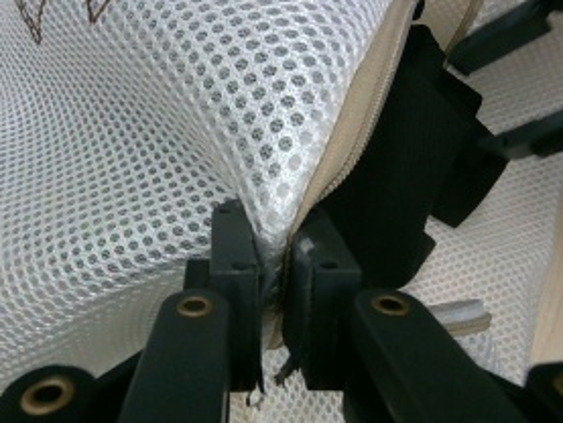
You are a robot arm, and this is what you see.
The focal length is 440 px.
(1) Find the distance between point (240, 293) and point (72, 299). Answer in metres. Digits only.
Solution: 0.076
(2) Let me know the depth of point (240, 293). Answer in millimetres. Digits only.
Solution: 79
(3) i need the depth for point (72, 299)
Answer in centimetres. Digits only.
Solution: 12.8
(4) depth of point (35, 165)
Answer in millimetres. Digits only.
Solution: 162
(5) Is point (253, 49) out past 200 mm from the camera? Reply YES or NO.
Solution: NO
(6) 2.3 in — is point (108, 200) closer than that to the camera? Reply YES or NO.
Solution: NO
